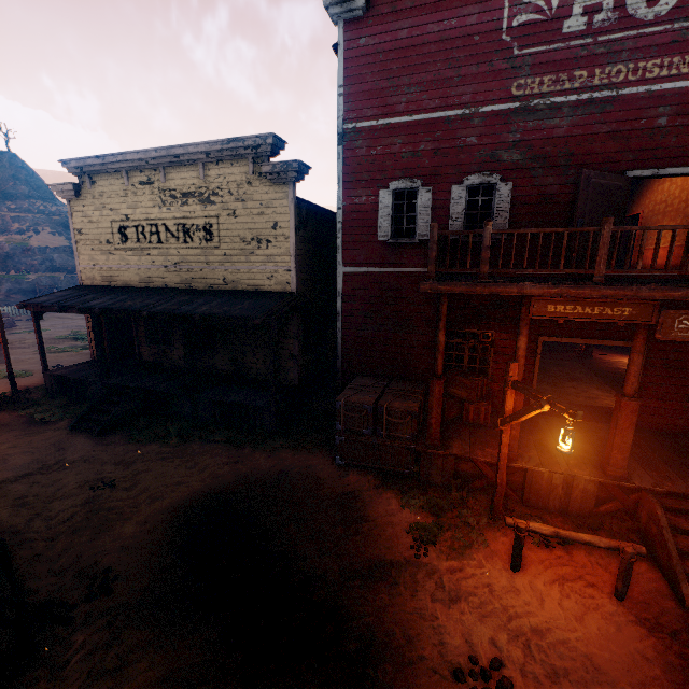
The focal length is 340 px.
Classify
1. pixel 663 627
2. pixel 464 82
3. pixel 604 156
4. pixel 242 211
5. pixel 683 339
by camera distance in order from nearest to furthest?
pixel 663 627 → pixel 683 339 → pixel 604 156 → pixel 464 82 → pixel 242 211

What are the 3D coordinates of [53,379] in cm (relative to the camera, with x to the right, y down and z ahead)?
(-1133, 136, 1340)

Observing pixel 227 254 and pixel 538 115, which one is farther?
pixel 227 254

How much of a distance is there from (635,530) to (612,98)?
9380mm

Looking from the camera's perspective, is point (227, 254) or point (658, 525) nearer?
point (658, 525)

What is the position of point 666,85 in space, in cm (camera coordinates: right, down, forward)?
(707, -568, 755)

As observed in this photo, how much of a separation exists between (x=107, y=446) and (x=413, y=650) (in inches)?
373

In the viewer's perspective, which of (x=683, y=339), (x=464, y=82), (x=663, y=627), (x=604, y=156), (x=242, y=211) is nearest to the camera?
(x=663, y=627)

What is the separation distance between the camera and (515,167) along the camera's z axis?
8773 millimetres

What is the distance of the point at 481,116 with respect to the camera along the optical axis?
8.78 meters

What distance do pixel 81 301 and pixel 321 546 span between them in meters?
11.6

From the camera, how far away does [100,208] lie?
1330 cm

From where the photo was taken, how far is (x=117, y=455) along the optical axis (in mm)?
9438

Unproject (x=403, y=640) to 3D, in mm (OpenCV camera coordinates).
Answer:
(825, 4155, 4844)

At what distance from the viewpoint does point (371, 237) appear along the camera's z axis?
10.3 metres

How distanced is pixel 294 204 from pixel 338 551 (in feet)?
31.0

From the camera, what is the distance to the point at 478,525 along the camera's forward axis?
6992 mm

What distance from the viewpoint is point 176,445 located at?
32.7 feet

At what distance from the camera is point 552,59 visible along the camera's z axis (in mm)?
8102

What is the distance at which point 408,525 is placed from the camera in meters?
6.95

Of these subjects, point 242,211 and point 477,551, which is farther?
point 242,211

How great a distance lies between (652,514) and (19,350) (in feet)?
95.8

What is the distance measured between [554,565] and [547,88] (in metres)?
10.3
